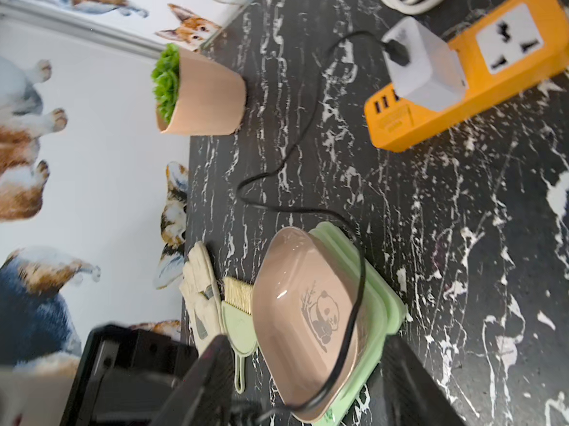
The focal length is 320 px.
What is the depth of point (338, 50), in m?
0.40
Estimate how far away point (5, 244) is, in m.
0.63
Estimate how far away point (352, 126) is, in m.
0.37
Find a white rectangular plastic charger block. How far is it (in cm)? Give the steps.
Pixel: (429, 81)
Edges: (406, 17), (439, 111)
Apparent span = √((439 - 406)² + (111 - 17)²) = 100 px
True span ≈ 6.9 cm
Distance from the camera = focal length × true span / apparent span = 320 × 6.9 / 100 = 22.1 cm
